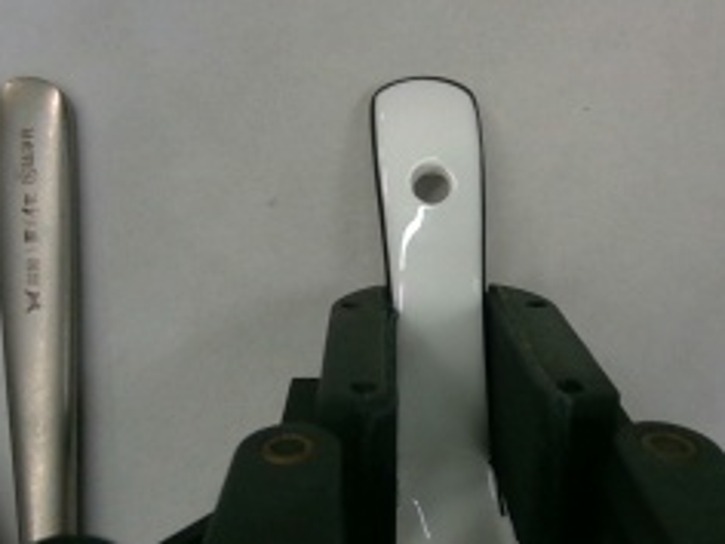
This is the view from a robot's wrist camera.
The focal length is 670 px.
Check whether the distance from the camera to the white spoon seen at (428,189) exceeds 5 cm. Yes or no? yes
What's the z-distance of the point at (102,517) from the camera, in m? The camera is 0.108 m from the point at (102,517).
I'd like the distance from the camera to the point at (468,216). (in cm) It's roughly 9.3 cm from the lens.
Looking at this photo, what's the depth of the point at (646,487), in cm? Its depth is about 6.0 cm.
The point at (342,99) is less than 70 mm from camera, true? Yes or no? no
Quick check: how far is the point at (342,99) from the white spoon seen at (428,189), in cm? 2.6 cm
